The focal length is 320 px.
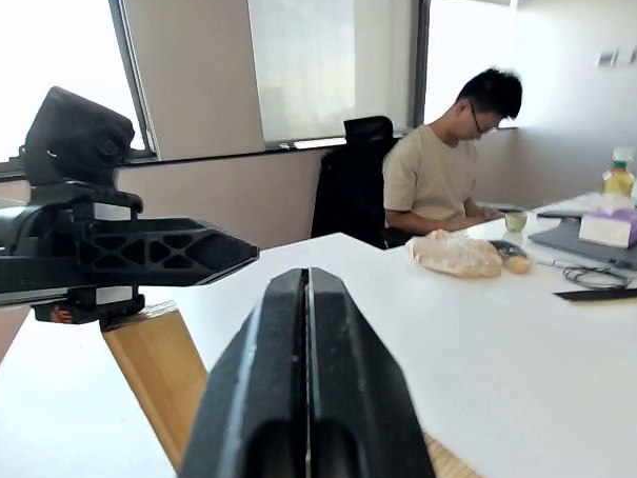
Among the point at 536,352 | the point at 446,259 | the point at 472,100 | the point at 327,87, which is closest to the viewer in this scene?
the point at 536,352

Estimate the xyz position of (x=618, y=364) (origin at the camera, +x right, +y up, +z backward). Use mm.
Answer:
(385, -162, -402)

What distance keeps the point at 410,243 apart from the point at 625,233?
0.453 m

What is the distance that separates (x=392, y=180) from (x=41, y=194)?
3.886ft

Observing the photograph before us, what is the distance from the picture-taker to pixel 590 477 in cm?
27.2

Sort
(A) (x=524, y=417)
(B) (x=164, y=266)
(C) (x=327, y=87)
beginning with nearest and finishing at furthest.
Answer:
(B) (x=164, y=266)
(A) (x=524, y=417)
(C) (x=327, y=87)

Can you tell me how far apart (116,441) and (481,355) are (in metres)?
0.456

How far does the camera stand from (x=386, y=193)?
127.9 centimetres

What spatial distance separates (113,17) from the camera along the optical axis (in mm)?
1224

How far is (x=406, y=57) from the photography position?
1884 mm

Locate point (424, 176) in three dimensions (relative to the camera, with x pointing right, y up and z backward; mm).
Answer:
(404, 236, -1238)

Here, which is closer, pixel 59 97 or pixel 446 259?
pixel 59 97

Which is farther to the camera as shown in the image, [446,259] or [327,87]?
[327,87]

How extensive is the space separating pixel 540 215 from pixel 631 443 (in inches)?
32.38

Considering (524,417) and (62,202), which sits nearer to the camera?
(62,202)

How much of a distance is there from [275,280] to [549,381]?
0.447 m

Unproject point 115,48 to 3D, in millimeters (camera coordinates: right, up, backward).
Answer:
(-779, 727, -1263)

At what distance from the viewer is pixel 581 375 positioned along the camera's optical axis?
15.34 inches

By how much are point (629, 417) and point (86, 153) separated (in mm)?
535

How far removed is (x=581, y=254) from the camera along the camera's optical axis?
70.3 cm

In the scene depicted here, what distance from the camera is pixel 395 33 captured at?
1.816 metres

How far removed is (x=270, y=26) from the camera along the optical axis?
4.960 feet

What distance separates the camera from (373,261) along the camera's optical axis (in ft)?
2.504
